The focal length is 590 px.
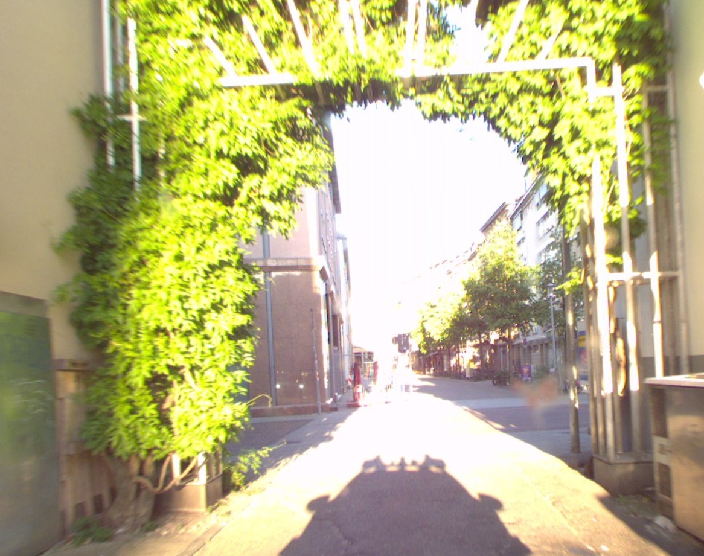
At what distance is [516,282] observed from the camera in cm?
4019

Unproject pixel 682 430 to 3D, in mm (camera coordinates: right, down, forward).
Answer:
(2511, 1138, 4131)

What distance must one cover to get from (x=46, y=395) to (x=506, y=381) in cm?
3714

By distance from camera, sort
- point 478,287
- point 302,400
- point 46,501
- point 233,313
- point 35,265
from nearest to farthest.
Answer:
point 46,501, point 35,265, point 233,313, point 302,400, point 478,287

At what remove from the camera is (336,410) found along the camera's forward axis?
20.6 m

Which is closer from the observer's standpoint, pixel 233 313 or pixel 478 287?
pixel 233 313

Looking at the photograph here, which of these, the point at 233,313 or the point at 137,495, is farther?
the point at 233,313

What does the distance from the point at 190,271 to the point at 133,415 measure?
1.47 meters

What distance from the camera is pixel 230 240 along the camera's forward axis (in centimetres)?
627

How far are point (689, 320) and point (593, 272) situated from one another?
1125 millimetres

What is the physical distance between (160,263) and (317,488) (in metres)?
3.04

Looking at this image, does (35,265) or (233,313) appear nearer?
(35,265)

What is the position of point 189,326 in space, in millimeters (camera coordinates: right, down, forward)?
(-1611, 520, 6040)

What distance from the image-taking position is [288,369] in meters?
20.6

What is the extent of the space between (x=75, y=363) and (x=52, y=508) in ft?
4.36

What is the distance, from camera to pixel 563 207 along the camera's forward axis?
6.66 m

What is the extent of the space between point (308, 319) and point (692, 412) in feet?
56.8

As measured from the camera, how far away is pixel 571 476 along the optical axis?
656 cm

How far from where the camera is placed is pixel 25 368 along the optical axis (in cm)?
511

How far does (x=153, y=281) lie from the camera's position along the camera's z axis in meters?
6.28

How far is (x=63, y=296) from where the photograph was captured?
5.75 metres

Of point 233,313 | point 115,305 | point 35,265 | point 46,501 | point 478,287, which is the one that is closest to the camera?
point 46,501

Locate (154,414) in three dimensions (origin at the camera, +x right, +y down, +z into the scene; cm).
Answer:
(-195, 137, 589)
